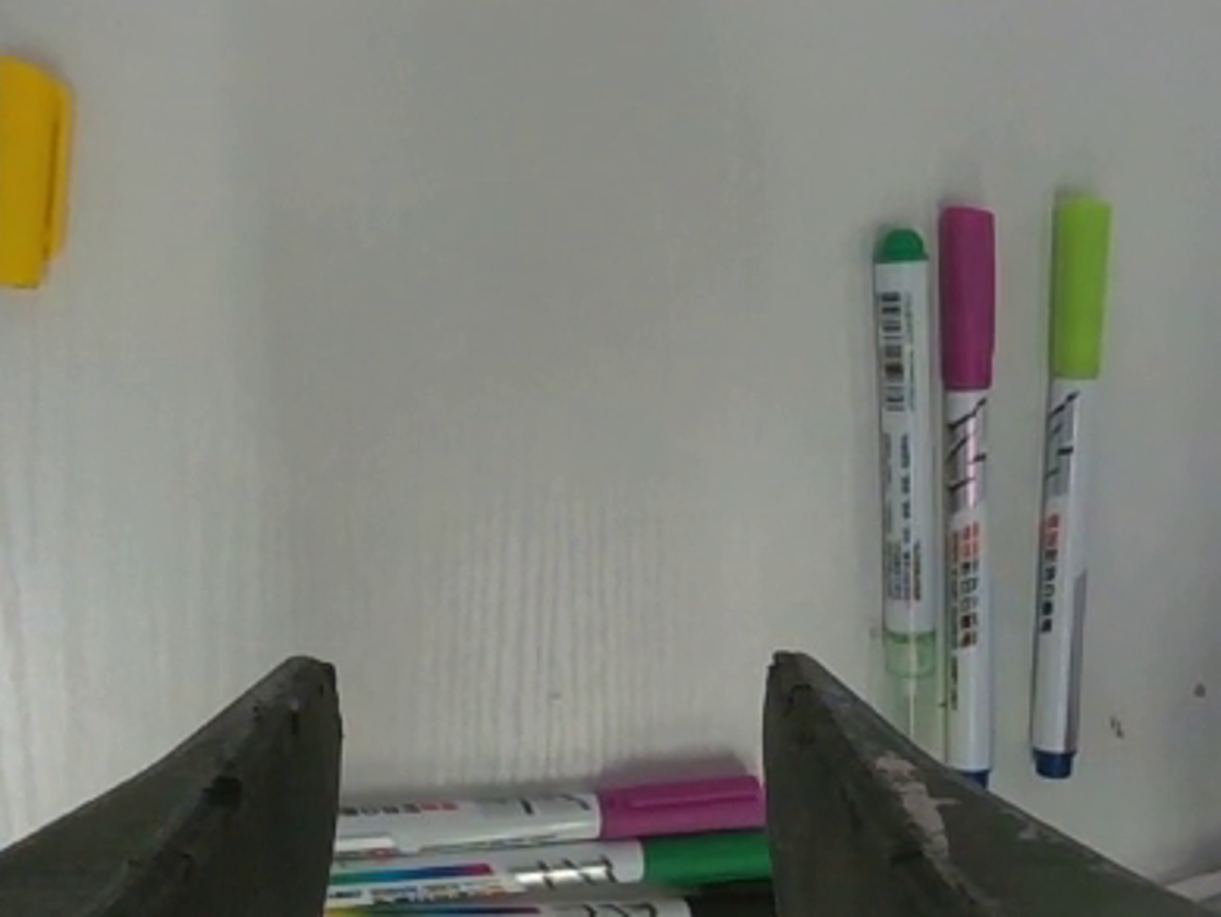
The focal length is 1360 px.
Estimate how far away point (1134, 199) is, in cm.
32.6
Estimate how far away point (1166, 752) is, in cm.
35.5
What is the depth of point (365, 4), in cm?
27.1
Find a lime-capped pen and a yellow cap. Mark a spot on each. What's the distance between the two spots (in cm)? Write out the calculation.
Lime-capped pen: at (1084, 211), depth: about 31.4 cm
Yellow cap: at (29, 98), depth: about 25.0 cm
Offset across the image: about 22.0 cm
Depth offset = 31.4 - 25.0 = 6.4 cm
Total distance = sqrt(offset across the image^2 + depth offset^2) = sqrt(22.0^2 + 6.4^2) = 22.9 cm
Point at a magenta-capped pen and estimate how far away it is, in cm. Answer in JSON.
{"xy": [714, 805], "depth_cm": 31.0}
